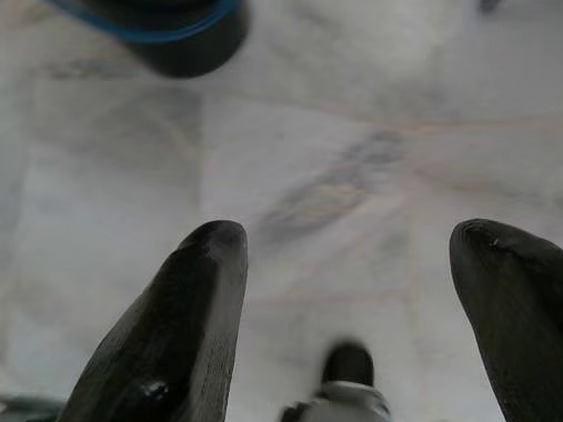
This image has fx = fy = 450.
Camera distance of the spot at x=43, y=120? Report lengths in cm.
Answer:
84.9 centimetres
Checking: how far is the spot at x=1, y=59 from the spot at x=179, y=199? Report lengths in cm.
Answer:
47.5 centimetres
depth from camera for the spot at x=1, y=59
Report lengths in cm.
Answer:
87.2 centimetres
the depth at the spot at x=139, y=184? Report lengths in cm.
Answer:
79.6 centimetres
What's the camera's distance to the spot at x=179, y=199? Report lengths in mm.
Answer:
762 millimetres
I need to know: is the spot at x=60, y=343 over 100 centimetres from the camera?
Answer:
no
